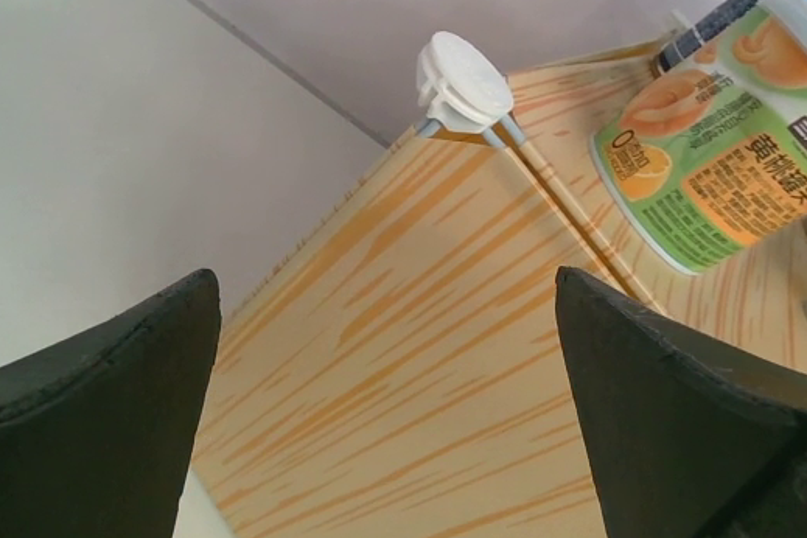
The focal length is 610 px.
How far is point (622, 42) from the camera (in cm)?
60.5
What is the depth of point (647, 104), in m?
0.235
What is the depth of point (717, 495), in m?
0.075
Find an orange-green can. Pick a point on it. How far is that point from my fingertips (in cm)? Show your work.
Where the fingertips would meet: pixel (385, 286), depth ≈ 14.9 cm
Orange-green can: pixel (740, 140), depth ≈ 20.5 cm
Ahead = object depth − fingertip depth = 20.5 − 14.9 = 5.6 cm
Right of the fingertips ≈ 12.0 cm
Down from the fingertips ≈ -4.3 cm
Distance = √(ahead² + right² + down²) = √(5.6² + 12.0² + (-4.3)²) = 13.9 cm
